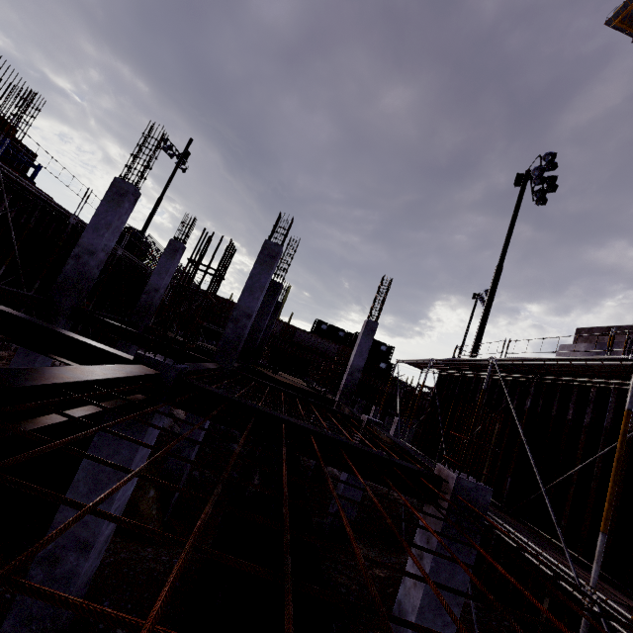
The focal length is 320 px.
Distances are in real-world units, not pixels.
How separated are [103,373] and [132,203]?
897 cm

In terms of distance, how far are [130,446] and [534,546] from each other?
747cm

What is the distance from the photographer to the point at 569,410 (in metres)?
8.33

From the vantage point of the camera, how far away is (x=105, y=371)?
3.30 m

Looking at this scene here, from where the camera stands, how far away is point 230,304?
41.6 meters

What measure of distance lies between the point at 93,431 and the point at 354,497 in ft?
29.2

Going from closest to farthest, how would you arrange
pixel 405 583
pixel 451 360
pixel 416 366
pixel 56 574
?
pixel 56 574 → pixel 405 583 → pixel 451 360 → pixel 416 366

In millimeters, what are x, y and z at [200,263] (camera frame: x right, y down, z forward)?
(-1754, -799, 4777)

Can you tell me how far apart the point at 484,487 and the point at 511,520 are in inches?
184

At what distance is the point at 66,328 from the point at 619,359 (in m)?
13.8

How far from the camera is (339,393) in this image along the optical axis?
580 inches

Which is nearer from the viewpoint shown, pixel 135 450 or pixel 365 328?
pixel 135 450

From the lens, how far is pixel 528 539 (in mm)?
6645

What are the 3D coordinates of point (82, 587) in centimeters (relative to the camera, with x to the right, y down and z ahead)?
(-316, 366, 428)

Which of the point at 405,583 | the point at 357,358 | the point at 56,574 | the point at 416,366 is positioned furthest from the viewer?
the point at 416,366

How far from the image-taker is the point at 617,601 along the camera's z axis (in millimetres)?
4934

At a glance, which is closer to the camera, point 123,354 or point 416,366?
point 123,354

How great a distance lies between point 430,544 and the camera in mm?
4676

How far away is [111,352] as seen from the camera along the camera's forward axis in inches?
179

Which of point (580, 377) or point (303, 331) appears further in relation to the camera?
point (303, 331)

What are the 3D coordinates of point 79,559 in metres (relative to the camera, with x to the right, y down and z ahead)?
(-3.03, 3.11, 4.05)

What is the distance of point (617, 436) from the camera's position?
7094mm

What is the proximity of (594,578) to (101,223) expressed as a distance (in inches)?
541
